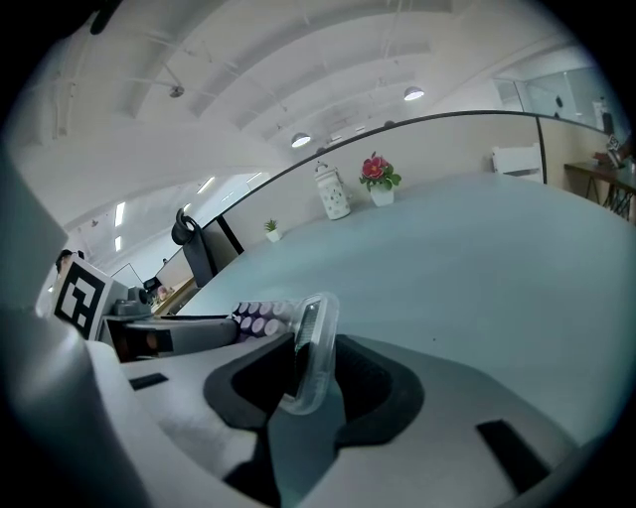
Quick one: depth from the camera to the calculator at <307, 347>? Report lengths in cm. 9.8
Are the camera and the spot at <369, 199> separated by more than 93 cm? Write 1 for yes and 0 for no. 0
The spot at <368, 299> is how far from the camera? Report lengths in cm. 16.8
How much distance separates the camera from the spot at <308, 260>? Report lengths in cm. 32.2
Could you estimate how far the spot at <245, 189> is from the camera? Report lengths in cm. 460.1
